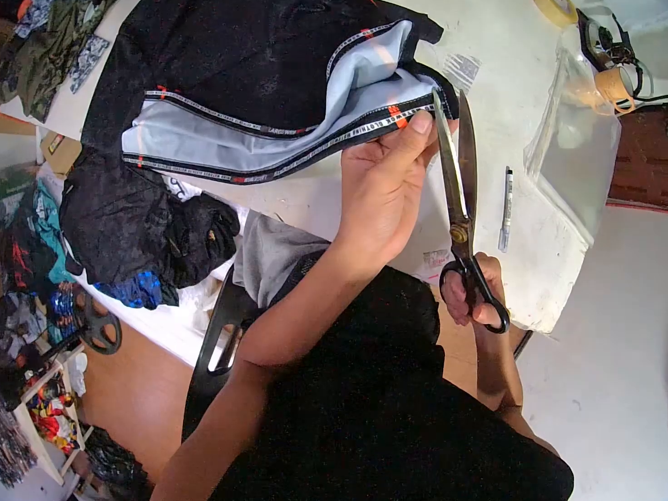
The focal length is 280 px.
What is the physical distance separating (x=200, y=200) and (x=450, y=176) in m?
1.018

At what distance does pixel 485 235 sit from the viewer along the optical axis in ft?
1.309

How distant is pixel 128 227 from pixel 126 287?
0.878 ft

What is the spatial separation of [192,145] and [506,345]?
50.2cm

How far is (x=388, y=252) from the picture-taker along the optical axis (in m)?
0.224

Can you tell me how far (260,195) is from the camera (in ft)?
1.207

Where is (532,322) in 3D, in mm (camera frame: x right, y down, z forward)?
(403, 144, 447)

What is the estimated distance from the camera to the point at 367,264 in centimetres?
22.5

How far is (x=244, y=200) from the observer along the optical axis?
378 millimetres

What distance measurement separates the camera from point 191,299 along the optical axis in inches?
41.41

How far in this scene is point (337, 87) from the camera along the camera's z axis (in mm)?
200

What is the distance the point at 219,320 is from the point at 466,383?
477mm

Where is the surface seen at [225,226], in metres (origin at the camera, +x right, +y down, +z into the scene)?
(-0.418, -0.094, 1.023)

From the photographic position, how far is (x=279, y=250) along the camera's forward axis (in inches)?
16.75

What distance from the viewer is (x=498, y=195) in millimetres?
389

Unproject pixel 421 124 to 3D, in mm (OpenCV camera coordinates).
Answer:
(58, -85, 167)
